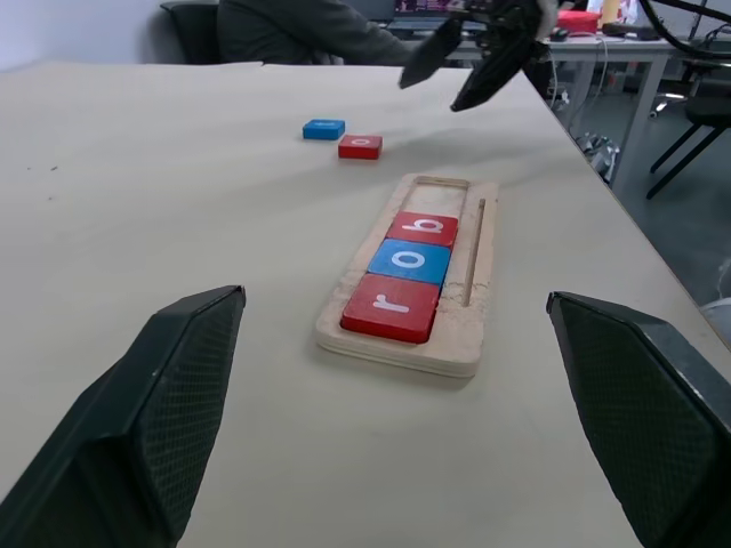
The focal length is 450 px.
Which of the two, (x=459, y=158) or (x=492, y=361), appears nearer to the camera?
(x=492, y=361)

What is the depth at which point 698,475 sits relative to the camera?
0.059 metres

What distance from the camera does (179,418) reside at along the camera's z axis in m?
0.068

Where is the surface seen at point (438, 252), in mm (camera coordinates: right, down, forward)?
(33, -11, 204)

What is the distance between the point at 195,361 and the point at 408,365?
9.6cm

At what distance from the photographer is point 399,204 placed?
0.257 meters

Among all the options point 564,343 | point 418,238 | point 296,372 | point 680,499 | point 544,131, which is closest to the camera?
point 680,499

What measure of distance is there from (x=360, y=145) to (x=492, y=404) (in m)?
0.243

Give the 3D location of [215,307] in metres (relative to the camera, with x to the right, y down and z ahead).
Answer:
(-0.029, 0.006, 0.085)

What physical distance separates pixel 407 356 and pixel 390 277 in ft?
0.135

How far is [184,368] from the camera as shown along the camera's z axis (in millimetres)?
69

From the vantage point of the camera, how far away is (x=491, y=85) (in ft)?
1.148

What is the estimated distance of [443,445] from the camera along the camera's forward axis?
13.3 centimetres

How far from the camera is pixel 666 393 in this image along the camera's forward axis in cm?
6.4

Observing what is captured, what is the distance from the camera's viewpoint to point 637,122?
1.335m

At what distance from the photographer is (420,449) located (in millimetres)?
131

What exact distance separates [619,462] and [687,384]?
2.1 centimetres

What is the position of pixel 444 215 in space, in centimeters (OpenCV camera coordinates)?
(4.4, -3.4, 24.9)

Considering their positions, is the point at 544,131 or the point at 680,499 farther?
the point at 544,131

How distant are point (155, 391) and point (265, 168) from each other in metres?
0.283

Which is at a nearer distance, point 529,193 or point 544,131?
point 529,193

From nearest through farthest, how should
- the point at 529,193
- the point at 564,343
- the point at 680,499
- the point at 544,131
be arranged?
the point at 680,499 → the point at 564,343 → the point at 529,193 → the point at 544,131

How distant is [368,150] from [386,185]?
52 mm
